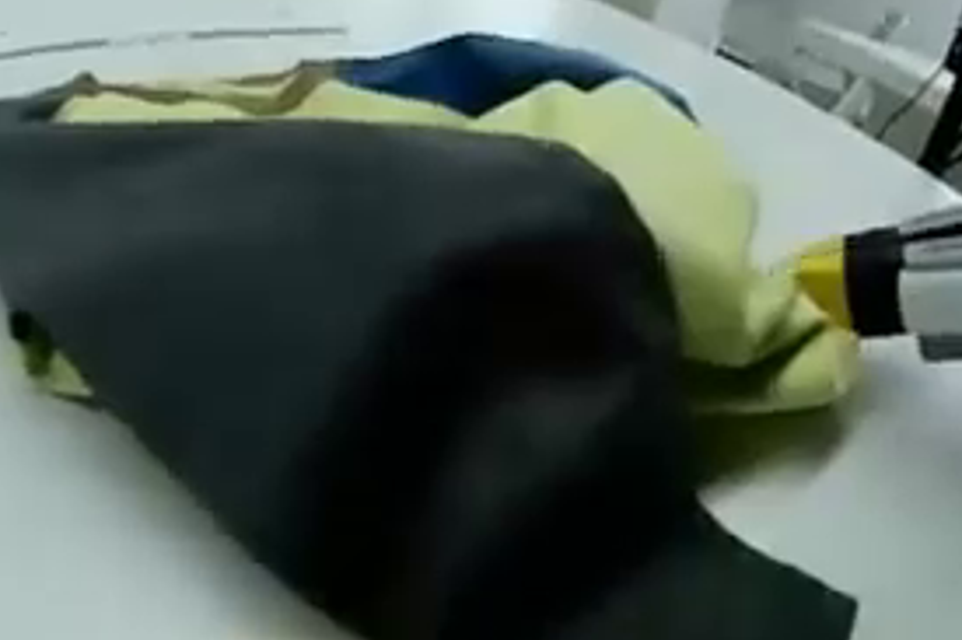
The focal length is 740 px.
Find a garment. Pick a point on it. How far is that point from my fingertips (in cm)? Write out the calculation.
Where the fingertips would meet: pixel (399, 639), depth ≈ 12.4 cm
Garment: pixel (386, 333), depth ≈ 13.1 cm
Forward = object depth - fingertip depth = 13.1 - 12.4 = 0.7 cm
Right of the fingertips ≈ -0.2 cm
Down from the fingertips ≈ -5.4 cm
Distance = √(forward² + right² + down²) = √(0.7² + (-0.2)² + (-5.4)²) = 5.4 cm
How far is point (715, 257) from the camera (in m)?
0.164
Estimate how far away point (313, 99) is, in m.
0.331
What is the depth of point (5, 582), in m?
0.125
